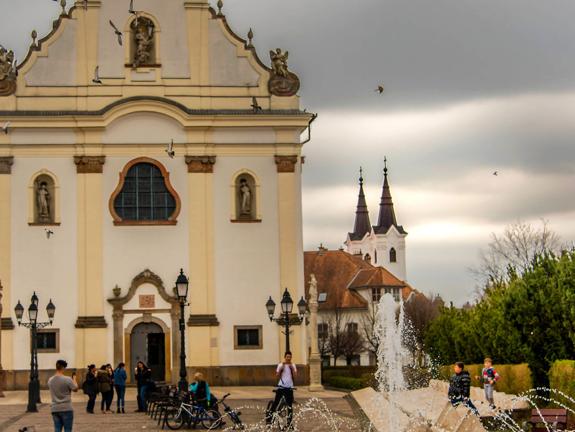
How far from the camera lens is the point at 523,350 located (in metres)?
27.7

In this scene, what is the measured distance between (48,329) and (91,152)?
7805 millimetres

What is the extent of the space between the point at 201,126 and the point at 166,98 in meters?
1.93

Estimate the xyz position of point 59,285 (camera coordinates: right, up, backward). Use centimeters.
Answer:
(-975, -297, -4124)

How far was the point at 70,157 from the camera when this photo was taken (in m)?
41.9

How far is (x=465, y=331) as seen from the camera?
33984 mm

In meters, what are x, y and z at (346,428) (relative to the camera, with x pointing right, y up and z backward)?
(1.32, -4.83, -22.45)

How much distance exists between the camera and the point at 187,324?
136ft

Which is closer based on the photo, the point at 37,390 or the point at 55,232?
the point at 37,390

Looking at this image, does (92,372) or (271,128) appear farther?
(271,128)

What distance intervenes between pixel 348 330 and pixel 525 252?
19.2 m

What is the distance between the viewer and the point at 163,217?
42.5 metres

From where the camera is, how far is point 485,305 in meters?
33.1

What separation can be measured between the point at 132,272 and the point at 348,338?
127 feet

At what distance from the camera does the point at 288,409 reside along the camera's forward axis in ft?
72.1

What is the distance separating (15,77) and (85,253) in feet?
27.1

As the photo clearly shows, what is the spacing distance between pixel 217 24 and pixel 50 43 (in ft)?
24.3

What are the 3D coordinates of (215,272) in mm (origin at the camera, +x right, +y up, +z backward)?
(-3138, -2421, -42153)

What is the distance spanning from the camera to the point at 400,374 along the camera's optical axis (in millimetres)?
18253

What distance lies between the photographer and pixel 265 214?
4288 centimetres
